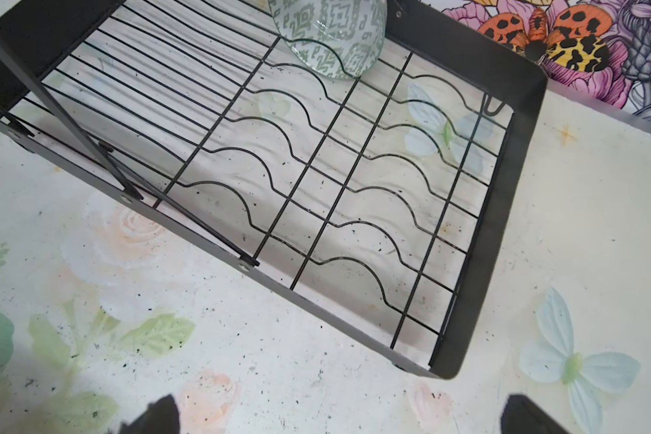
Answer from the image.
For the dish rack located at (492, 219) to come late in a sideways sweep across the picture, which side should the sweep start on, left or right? left
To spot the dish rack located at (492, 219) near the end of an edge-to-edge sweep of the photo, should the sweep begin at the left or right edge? left
